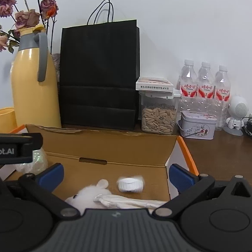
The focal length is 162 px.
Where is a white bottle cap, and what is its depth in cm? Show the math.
Location: (130, 183)
Endpoints: (118, 186), (144, 183)
Size in pixels = √((144 - 118)² + (186 - 183)²) = 26 px
Physical size ≈ 4.1 cm
Distance = focal length × physical size / size in pixels = 162 × 4.1 / 26 = 25.5 cm
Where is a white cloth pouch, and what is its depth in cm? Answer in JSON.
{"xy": [130, 202], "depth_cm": 12.8}
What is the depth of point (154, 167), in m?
0.303
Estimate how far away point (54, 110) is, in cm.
43.1
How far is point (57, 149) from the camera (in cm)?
33.1
